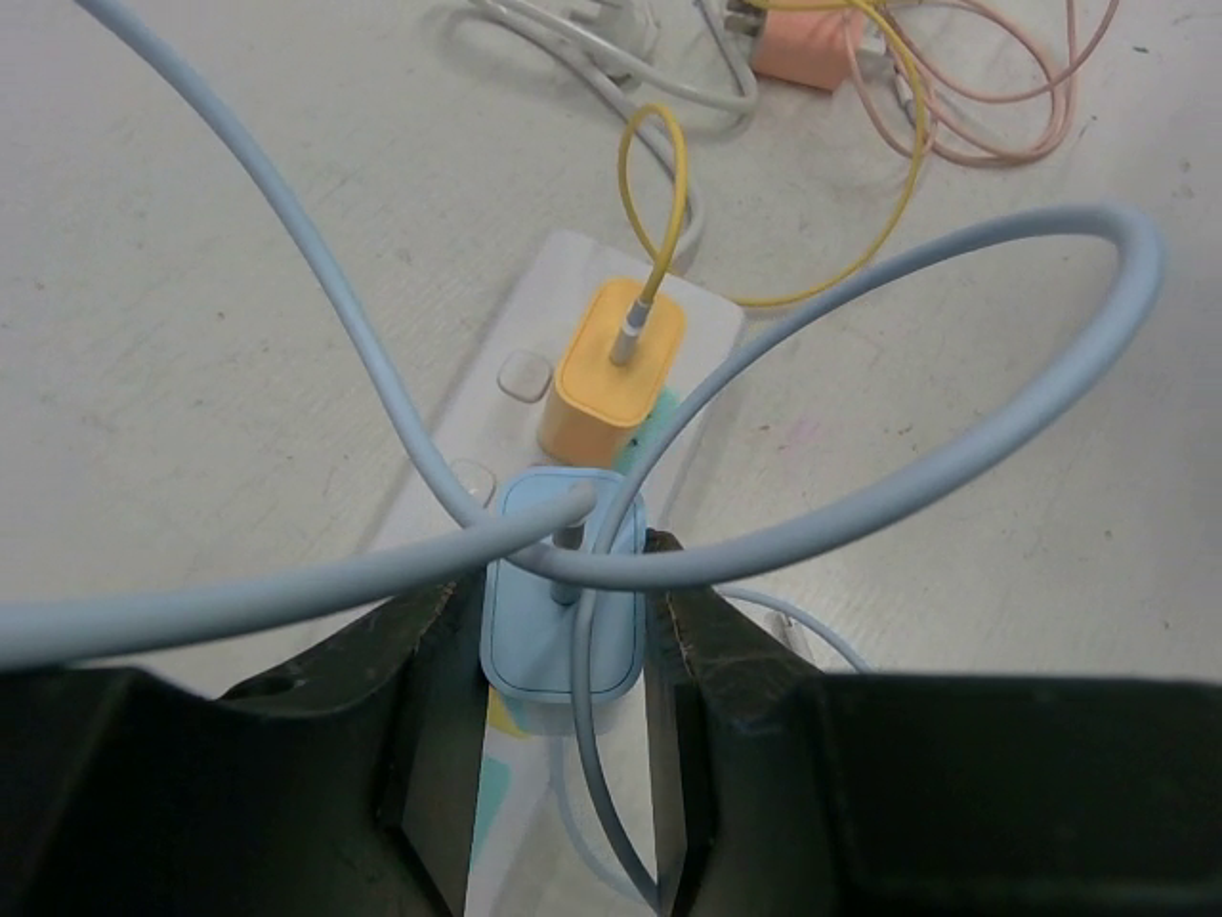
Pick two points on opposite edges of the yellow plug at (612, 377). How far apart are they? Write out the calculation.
True size ≈ 2.7 cm
Edges: (566, 354), (656, 400)
Size in pixels = √((656 − 566)² + (400 − 354)²) = 101 px
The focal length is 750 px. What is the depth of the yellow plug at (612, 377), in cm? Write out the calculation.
Depth = focal length × true size ÷ size in pixels = 750 × 2.7 ÷ 101 = 20.0 cm
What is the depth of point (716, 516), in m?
0.27
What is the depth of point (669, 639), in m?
0.09
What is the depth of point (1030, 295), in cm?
31.9
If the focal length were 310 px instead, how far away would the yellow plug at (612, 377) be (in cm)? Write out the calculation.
Depth = focal length × true size ÷ size in pixels = 310 × 2.7 ÷ 101 = 8.3 cm
